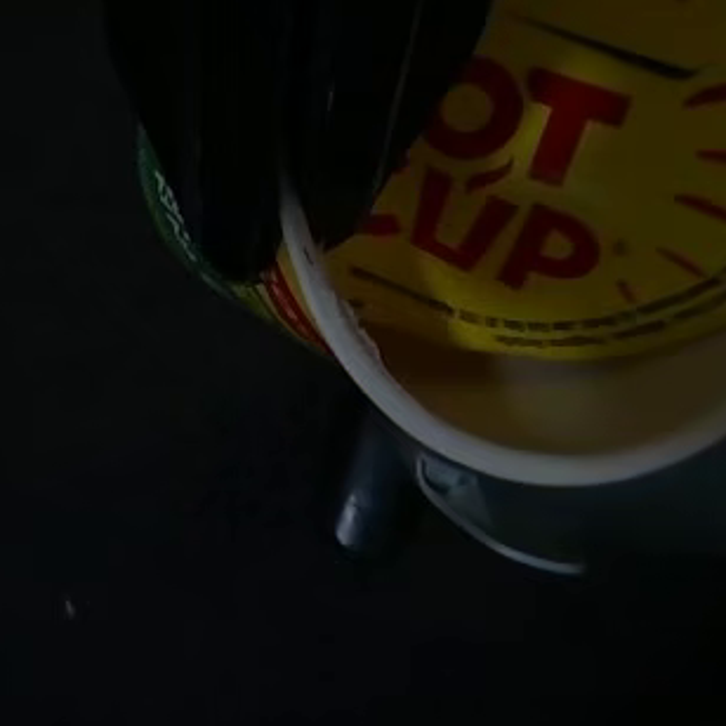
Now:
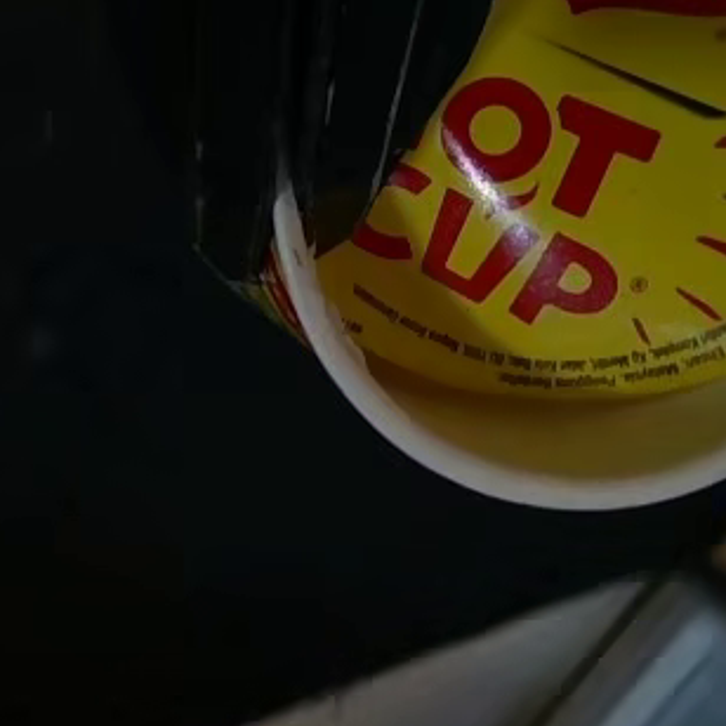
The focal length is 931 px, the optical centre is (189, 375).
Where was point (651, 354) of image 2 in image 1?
moved
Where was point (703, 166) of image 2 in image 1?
moved
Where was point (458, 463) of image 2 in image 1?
moved
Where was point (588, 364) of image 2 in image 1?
moved
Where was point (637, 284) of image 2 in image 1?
moved
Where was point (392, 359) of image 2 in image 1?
moved
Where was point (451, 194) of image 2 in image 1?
moved
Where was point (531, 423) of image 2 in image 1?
on the gripper
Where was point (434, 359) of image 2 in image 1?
moved
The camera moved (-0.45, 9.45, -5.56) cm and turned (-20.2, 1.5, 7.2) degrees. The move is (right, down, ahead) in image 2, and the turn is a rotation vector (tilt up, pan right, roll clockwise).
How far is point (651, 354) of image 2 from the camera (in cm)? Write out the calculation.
Same point in image 1: it moved, so can't triangulate
Estimated depth ≈ 11.8 cm
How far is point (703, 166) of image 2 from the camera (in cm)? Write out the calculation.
Same point in image 1: it moved, so can't triangulate
Estimated depth ≈ 11.1 cm
